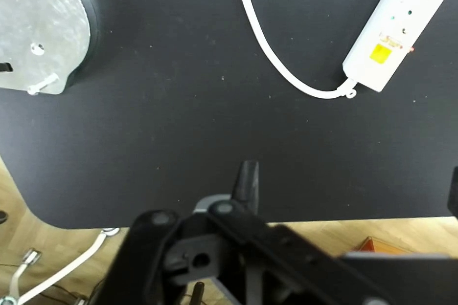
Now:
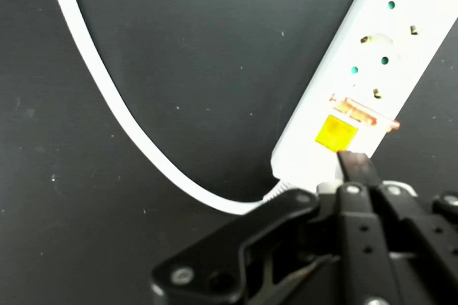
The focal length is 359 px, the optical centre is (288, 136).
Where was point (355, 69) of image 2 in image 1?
[393, 17]
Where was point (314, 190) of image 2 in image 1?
[367, 83]
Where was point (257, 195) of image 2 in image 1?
[334, 87]
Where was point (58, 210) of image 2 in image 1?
[224, 95]
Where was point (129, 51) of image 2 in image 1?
[268, 7]
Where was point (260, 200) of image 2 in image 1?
[336, 90]
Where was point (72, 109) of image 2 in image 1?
[235, 40]
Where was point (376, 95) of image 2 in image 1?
[403, 32]
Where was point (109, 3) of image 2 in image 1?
out of view
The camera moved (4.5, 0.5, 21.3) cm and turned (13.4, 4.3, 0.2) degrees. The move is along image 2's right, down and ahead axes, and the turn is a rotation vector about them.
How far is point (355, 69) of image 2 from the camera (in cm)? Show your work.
In image 1: (393, 17)
Lens distortion: small
With the camera's turn undone = (393, 17) rotated by (-13.4, -4.3, -0.2) degrees = (360, 106)
Shift in y = 106 - 69 = 37 px
Pixels from centre = 106 - 136 = -30 px
Depth = (focal length × move down - pixels from centre × move ahead) / shift = (359 × 0.5 - (-30) × 21.3) / 37 = (179.5 - (-639)) / 37 = 818.5 / 37 = 22.1 cm
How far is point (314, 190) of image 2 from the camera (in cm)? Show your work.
In image 1: (367, 83)
Lens distortion: small
With the camera's turn undone = (367, 83) rotated by (-13.4, -4.3, -0.2) degrees = (339, 167)
Shift in x = 339 - 314 = 25 px
Pixels from centre = 339 - 288 = 51 px
Depth = (focal length × move right - pixels from centre × move ahead) / shift = (359 × 4.5 - 51 × 21.3) / 25 = (1615.5 - 1086.3) / 25 = 529.2 / 25 = 21.2 cm
